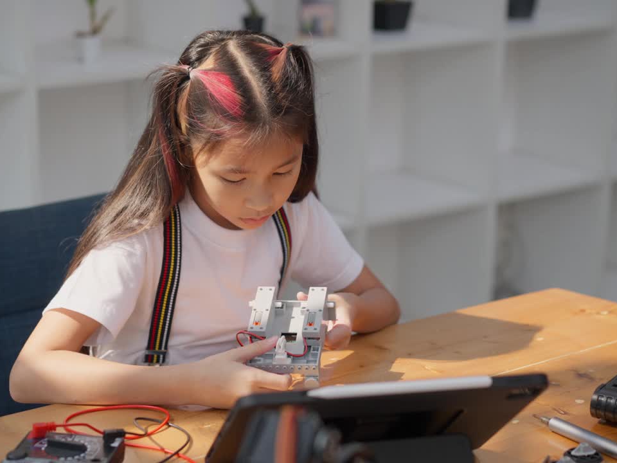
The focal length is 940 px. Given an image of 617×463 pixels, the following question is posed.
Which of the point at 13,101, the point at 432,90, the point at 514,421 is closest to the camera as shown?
the point at 514,421

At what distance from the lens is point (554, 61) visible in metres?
3.20

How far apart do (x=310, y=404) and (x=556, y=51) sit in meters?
2.55

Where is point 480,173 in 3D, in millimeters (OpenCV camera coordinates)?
(519, -174, 2853)

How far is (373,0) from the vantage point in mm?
2787

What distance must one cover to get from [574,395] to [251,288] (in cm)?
53

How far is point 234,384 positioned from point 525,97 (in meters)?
2.39

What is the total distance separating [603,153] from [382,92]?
744mm

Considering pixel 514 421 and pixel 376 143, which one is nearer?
pixel 514 421

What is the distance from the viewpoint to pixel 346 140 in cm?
260

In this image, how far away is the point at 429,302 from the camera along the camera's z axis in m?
3.07

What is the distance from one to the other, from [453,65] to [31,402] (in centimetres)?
197

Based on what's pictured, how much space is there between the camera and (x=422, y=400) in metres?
0.94

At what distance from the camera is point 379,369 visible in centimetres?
136

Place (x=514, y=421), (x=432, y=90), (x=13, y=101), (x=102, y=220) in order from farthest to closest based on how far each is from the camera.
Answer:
1. (x=432, y=90)
2. (x=13, y=101)
3. (x=102, y=220)
4. (x=514, y=421)

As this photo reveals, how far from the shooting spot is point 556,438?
1149 millimetres

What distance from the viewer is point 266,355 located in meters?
1.21

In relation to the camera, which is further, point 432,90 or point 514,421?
point 432,90

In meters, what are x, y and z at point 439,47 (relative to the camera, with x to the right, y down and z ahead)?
(0.40, -0.55, 2.85)

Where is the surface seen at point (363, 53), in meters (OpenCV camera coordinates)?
(0.15, -0.48, 2.55)

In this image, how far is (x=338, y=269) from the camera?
1668mm

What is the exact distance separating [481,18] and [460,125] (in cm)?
32
